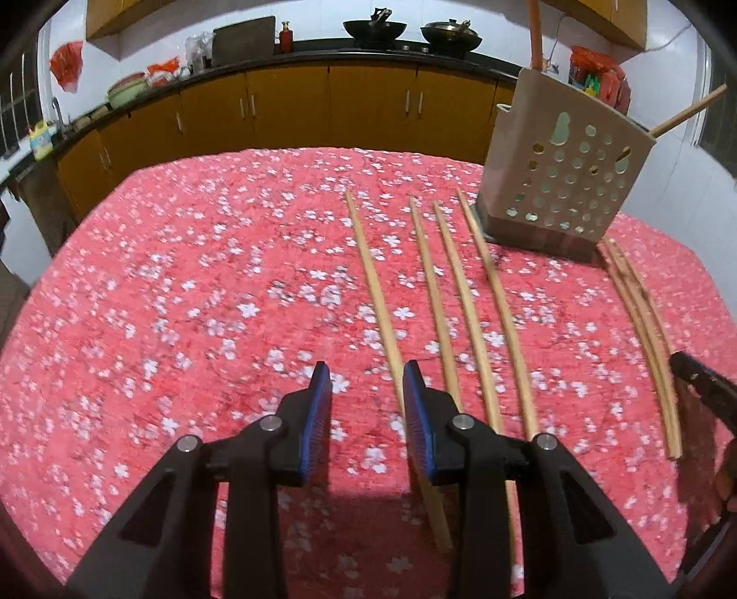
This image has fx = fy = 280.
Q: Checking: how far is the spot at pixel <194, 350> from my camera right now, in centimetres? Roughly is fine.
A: 14 cm.
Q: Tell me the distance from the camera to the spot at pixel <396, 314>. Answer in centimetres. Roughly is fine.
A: Depth: 16 cm.
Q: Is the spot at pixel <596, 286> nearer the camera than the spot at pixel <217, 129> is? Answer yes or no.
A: Yes
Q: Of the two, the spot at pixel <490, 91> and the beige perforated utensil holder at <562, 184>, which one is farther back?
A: The spot at pixel <490, 91> lies farther out.
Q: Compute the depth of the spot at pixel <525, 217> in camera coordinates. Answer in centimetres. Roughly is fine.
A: About 19 cm from the camera.
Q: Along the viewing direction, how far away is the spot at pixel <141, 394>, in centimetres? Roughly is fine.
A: Looks like 12 cm.
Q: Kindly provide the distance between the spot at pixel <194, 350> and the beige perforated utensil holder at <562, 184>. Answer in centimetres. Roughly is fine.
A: Best guess: 27 cm.
